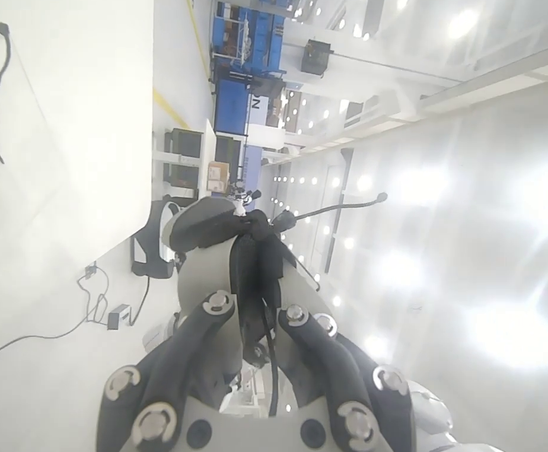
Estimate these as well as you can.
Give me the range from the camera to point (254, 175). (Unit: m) 6.70 m
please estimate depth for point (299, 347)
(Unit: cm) 8 cm
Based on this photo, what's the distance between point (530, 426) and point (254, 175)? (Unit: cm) 626 cm
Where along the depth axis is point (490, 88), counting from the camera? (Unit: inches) 169 in
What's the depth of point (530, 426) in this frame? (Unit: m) 3.20 m
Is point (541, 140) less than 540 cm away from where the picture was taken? yes
